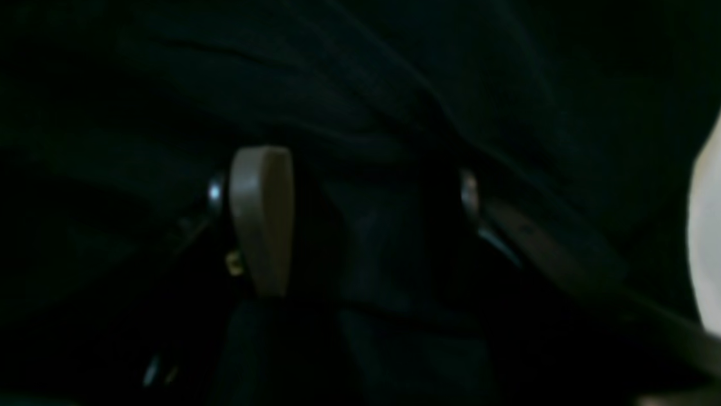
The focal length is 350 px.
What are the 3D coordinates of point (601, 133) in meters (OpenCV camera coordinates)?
(0.084, -0.024, 0.124)

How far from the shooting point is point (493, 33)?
0.118 m

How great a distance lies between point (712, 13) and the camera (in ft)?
0.400

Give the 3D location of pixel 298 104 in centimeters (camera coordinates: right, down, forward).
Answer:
(-2.0, -3.2, 11.5)

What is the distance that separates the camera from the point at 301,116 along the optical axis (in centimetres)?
11.5

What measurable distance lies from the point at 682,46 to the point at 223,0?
158mm

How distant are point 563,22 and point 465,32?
0.037m

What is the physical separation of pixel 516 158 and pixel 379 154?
1.83 inches

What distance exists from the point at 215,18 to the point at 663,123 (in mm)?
157

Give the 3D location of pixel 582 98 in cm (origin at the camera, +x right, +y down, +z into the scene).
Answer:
(7.8, -3.7, 12.5)

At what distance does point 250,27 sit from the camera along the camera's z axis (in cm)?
11.4

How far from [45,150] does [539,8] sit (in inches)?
6.74

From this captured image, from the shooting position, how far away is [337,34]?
11.4 cm

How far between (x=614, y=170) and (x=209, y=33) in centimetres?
14.4

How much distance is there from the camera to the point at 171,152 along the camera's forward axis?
0.115 metres

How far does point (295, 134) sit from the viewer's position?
115mm

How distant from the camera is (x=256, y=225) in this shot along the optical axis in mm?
82

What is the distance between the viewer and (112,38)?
0.365 feet
